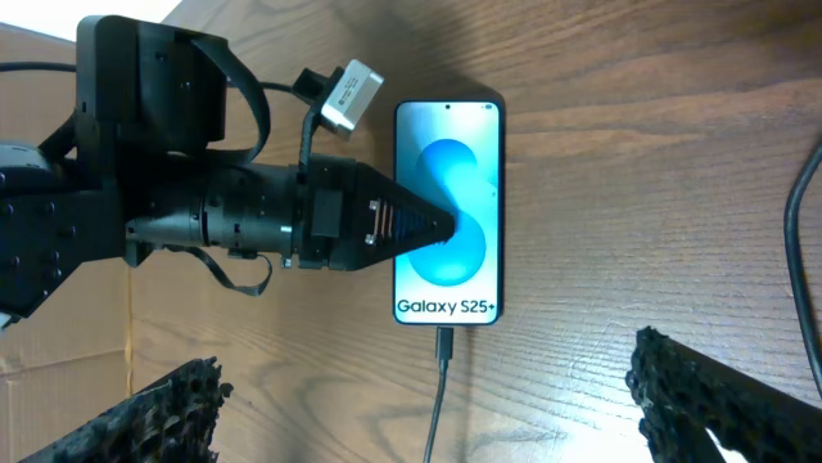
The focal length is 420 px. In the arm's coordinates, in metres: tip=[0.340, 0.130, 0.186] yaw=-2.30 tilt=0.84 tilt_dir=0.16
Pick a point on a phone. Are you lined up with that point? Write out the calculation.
Phone: pixel (450, 133)
Where the gripper would land, going straight down: (625, 305)
Error right in the picture: about -0.105 m
Error up in the picture: about 0.114 m
Picture right, in the arm's axes = (cos(yaw), sin(yaw)) = (cos(-2.30), sin(-2.30)) = (-0.666, -0.746)
Picture up, in the arm's axes = (-sin(yaw), cos(yaw)) = (0.746, -0.666)
Move = error right * picture right + error up * picture up = -0.105 * (-0.666, -0.746) + 0.114 * (0.746, -0.666) = (0.155, 0.002) m
Goal = tip + move = (0.340, 0.130) + (0.155, 0.002) = (0.495, 0.132) m
Distance to move = sqrt(0.155^2 + 0.002^2) = 0.155 m
Lined up (within 0.02 m)? 0.155 >= 0.02, so no
